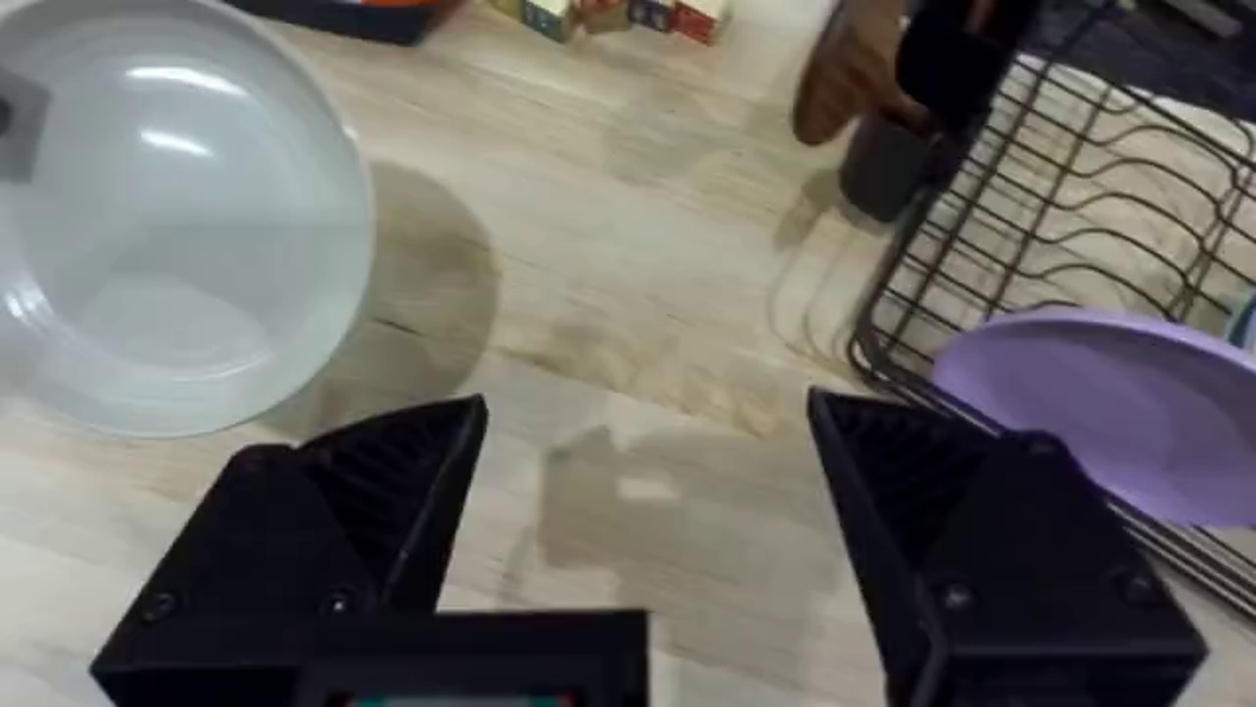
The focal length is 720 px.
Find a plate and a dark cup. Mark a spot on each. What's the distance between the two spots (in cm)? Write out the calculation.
Plate: pixel (169, 234), depth ~ 29.7 cm
Dark cup: pixel (893, 167), depth ~ 38.4 cm
Difference across the image ~ 33.5 cm
Depth difference = 38.4 - 29.7 = 8.7 cm
Total distance = sqrt(difference across the image**2 + depth difference**2) = sqrt(33.5**2 + 8.7**2) = 34.6 cm
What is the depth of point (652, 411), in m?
0.445
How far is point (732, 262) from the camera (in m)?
0.466
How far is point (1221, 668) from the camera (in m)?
0.435
